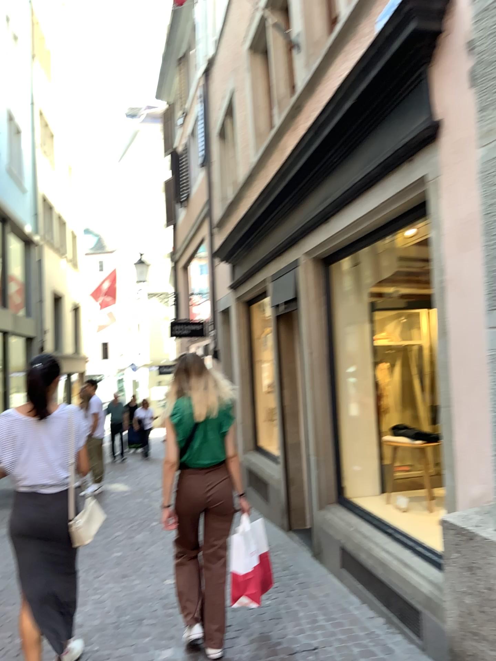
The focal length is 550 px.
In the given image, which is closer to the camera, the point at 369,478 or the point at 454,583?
the point at 454,583

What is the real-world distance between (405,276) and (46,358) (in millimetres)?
3158

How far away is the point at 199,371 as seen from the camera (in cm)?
317

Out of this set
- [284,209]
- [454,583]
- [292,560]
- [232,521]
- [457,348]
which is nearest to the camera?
[454,583]

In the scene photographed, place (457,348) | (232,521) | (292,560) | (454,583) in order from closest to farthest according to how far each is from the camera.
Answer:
(454,583), (457,348), (232,521), (292,560)

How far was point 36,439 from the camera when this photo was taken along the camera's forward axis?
9.01 ft

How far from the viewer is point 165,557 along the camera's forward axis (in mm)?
4754

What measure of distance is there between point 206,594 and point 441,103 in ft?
9.14

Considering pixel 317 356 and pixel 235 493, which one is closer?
pixel 235 493

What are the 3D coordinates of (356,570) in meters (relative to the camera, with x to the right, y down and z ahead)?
(0.74, 1.66, 3.80)

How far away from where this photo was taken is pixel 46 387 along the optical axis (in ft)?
9.00

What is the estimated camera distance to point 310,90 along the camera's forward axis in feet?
14.4

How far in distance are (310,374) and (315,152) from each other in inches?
68.6

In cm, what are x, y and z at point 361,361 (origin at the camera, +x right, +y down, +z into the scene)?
(93, 27, 457)

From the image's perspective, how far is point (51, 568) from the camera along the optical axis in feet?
9.35

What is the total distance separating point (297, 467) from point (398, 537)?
57.3 inches

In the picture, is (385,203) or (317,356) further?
(317,356)

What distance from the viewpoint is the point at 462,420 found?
7.93 feet

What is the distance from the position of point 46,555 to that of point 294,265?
2.95 meters

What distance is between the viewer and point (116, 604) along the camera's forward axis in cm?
384

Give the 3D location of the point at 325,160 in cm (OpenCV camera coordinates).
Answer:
(54, -120, 393)

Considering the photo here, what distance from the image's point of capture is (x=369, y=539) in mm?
3609

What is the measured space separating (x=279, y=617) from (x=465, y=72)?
3.18m
